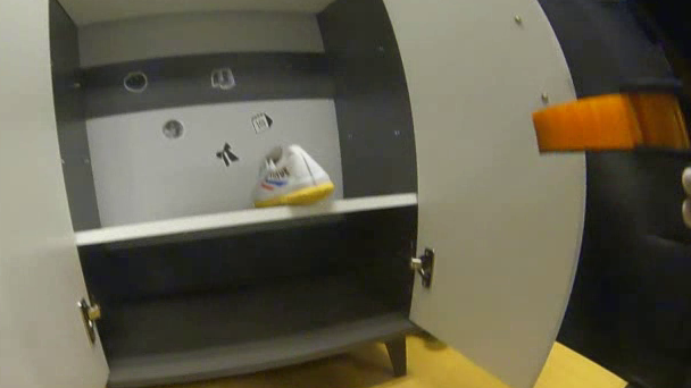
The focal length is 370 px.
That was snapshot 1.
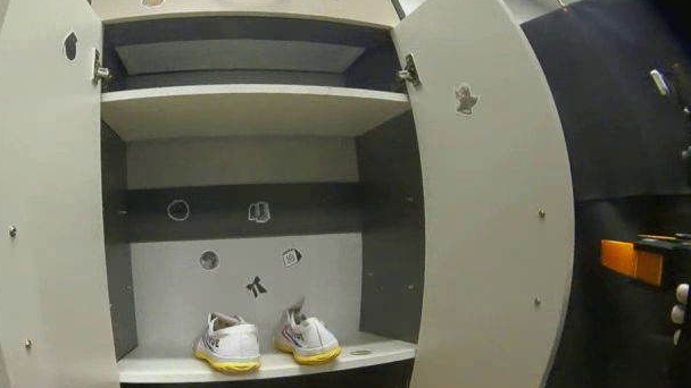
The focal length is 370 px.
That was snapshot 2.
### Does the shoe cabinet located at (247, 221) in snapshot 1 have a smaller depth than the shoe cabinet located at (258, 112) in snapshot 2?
Yes.

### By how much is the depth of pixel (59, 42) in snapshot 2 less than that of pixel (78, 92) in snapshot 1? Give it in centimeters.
18.4 cm.

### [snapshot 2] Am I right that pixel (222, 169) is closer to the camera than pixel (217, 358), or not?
No.

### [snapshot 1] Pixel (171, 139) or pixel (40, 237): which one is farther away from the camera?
Pixel (171, 139).

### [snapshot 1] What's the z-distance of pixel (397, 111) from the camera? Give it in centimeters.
57.3 cm.

